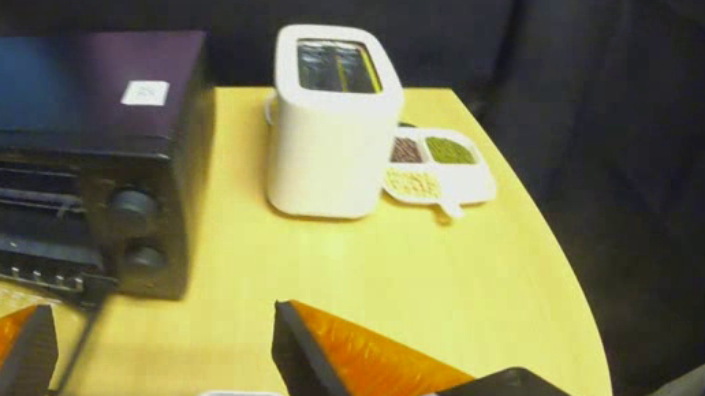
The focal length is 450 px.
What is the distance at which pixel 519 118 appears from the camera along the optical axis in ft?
3.415

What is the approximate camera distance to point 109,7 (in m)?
0.663

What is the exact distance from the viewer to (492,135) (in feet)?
3.670

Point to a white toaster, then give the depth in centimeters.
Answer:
(331,120), 41.3 centimeters

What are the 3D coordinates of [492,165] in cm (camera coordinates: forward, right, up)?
(60.5, 19.9, 4.1)

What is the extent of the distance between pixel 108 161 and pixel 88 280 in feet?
0.516

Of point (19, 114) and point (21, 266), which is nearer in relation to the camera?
point (19, 114)

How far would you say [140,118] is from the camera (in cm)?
28.0

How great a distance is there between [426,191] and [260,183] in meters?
0.200

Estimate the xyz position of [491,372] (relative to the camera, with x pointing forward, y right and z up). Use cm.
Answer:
(36.7, 14.4, -17.8)

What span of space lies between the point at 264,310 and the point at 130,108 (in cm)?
23.0

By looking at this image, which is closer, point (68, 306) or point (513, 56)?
point (68, 306)

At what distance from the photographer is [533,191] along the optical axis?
1.076 m

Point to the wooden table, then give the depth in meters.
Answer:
(473, 303), 0.425 meters

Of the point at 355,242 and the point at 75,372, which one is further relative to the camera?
the point at 355,242

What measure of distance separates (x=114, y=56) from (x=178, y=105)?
0.419 feet

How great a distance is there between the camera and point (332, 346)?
0.126m

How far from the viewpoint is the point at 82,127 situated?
25.9 centimetres

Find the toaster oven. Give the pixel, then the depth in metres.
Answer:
[44,163], 0.240 metres

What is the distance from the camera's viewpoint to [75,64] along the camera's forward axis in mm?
328
